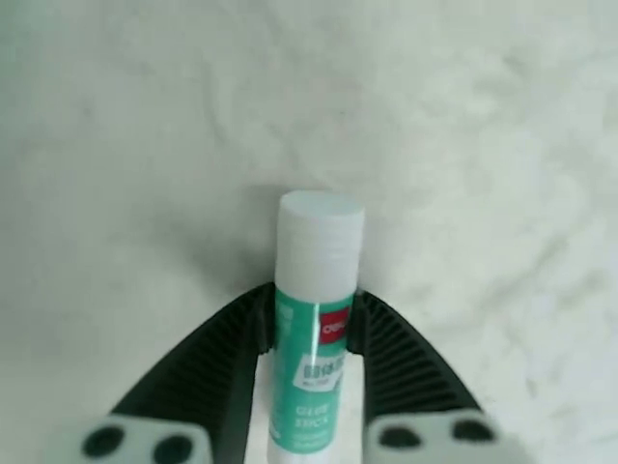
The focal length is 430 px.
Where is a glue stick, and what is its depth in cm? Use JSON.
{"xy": [319, 237], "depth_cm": 10.7}
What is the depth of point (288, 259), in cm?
11.1
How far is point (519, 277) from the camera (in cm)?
13.6
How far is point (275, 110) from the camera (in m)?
0.117
